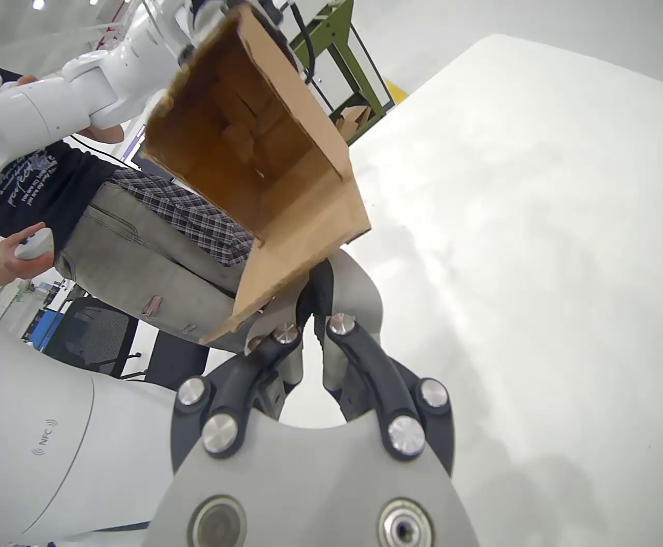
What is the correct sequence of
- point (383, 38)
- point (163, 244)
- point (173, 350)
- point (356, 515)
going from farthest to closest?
point (383, 38) → point (173, 350) → point (163, 244) → point (356, 515)

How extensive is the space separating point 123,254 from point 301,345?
2.157ft

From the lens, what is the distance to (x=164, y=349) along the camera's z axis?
37.01 inches

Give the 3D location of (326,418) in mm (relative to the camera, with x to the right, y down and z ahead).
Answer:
(4, 189, 298)

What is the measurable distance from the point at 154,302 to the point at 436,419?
0.70m

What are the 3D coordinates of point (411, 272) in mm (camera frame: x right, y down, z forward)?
(111, 10, 312)

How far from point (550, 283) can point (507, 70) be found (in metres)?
0.34

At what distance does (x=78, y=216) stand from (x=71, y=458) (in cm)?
47.6

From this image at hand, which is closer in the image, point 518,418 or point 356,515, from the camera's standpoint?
point 356,515

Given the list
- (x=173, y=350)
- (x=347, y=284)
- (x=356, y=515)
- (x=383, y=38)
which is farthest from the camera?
(x=383, y=38)

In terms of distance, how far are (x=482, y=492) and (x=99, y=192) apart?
798 millimetres

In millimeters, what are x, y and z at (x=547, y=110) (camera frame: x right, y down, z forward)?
(277, -189, 276)

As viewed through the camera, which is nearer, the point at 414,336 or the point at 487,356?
the point at 487,356

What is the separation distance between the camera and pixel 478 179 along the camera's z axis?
303mm

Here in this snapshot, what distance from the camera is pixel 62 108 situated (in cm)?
36.7

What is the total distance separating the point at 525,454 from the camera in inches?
6.71

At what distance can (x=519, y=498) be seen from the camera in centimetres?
16.0

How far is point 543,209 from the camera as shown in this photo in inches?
9.37

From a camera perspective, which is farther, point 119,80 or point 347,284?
point 119,80

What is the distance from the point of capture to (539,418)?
175 mm

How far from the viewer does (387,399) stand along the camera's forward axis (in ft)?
0.21

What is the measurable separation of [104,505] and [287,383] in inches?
15.88

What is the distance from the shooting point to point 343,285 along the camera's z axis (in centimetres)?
9.7
